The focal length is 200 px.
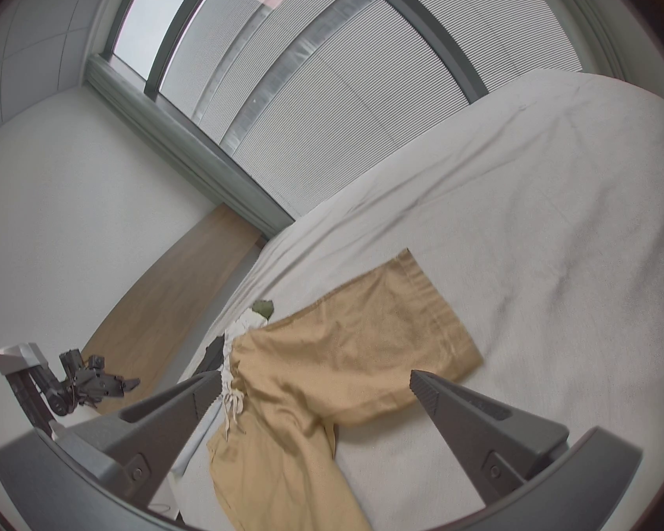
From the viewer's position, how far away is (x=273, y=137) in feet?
3.711

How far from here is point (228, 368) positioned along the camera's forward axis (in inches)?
17.86

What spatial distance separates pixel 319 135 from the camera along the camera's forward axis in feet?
3.519

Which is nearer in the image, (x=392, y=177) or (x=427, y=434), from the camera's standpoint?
(x=427, y=434)

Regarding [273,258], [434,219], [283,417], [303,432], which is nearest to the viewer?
[303,432]

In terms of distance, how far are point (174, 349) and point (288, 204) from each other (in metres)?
1.157

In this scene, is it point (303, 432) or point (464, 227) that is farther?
point (464, 227)

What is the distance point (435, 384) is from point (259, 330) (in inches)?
19.55

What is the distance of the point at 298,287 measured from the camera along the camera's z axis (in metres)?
0.562

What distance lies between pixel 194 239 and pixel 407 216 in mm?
1233

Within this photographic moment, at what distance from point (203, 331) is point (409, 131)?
1552 millimetres

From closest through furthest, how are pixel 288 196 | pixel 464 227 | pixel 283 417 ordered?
pixel 283 417 → pixel 464 227 → pixel 288 196

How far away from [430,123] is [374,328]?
1136mm

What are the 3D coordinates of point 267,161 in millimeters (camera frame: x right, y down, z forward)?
(-428, -705, 1244)

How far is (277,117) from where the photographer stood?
104.6cm

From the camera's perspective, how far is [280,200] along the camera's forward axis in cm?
140.4

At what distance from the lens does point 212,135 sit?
118.1 centimetres

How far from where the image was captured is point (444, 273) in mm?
258

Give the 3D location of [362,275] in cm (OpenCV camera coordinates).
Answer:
(5.8, 1.8, 38.3)

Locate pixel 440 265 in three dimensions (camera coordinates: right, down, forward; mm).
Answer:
(154, -1, 274)

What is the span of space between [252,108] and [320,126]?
0.470 meters

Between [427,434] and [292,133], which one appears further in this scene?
[292,133]

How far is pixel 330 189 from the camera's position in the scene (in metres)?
1.261
